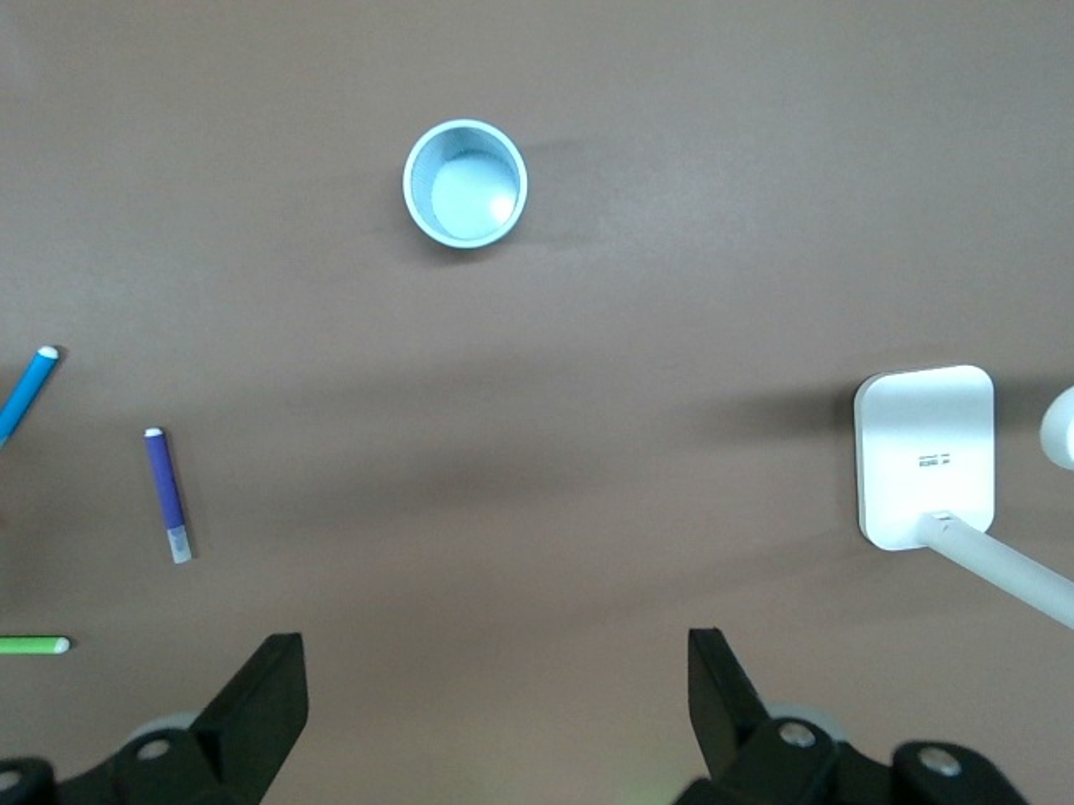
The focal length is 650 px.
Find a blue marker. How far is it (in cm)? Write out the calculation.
Pixel: (155, 436)
Endpoints: (152, 427), (184, 561)
Apparent size = sqrt((184 - 152)^2 + (561 - 427)^2) = 138 px
Real size: about 13.4 cm
Distance = focal length * real size / apparent size = 650 * 13.4 / 138 = 63.1 cm
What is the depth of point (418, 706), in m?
0.662
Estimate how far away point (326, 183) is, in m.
0.564
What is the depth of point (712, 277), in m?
0.577
